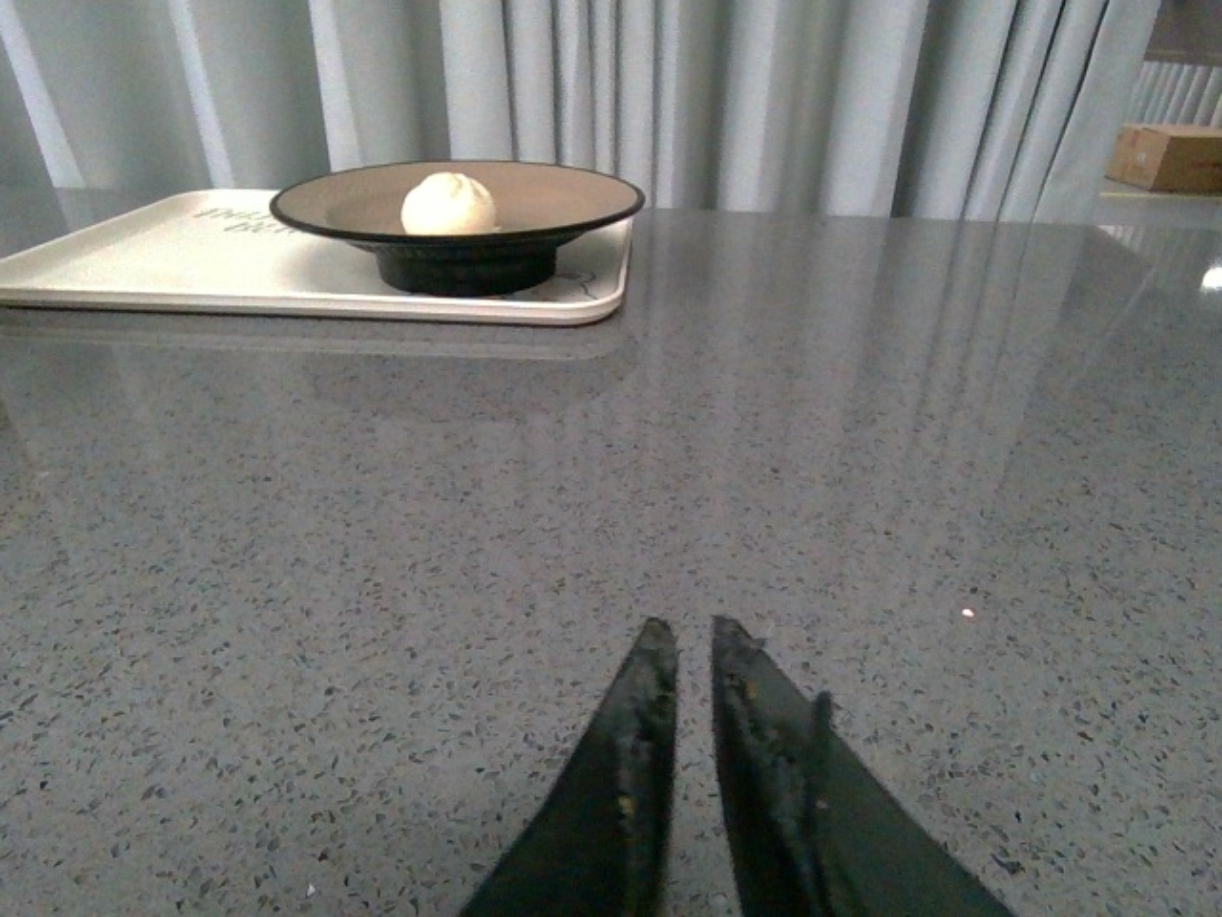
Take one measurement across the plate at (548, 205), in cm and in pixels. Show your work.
Physical size ≈ 15.9 cm
Edge pixels: (294, 228), (596, 228)
Apparent size = 596 - 294 = 302 px
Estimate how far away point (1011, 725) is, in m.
0.183
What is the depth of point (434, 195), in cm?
44.2
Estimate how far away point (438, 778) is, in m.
0.167
